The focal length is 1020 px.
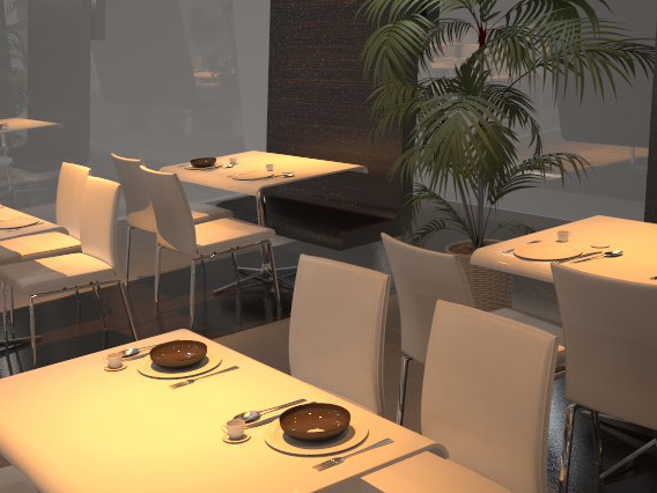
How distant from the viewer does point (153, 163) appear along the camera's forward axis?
833 cm

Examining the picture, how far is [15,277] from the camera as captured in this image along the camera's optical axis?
5025 millimetres

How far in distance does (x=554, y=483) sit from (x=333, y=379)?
0.91 meters

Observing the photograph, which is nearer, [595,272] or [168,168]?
[595,272]

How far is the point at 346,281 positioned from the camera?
3.31 meters

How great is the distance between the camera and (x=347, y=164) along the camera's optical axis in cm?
606

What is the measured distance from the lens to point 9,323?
19.2 feet

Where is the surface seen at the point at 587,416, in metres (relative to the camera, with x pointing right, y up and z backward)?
(1.01, -0.66, -4.21)

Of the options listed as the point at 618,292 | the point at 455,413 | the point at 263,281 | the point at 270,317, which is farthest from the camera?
the point at 263,281

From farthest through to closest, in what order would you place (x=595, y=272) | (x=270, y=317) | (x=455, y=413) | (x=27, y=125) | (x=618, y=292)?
(x=27, y=125)
(x=270, y=317)
(x=595, y=272)
(x=618, y=292)
(x=455, y=413)

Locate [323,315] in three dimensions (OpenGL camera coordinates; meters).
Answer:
(-0.02, -0.22, -3.38)

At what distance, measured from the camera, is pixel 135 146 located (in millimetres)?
8210

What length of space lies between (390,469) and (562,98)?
462cm

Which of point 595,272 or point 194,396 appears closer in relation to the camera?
point 194,396

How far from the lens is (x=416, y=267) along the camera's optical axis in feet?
11.6

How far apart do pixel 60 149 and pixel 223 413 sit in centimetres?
567

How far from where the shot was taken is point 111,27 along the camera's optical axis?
7.91 metres

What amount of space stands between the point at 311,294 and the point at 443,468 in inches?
32.3

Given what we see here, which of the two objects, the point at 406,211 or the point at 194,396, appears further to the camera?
the point at 406,211

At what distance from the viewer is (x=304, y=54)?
6.65 metres

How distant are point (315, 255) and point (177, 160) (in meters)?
2.07

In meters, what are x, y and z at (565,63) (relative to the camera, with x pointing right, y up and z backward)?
(1.08, 0.85, -4.79)

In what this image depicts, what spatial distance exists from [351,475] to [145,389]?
77 centimetres
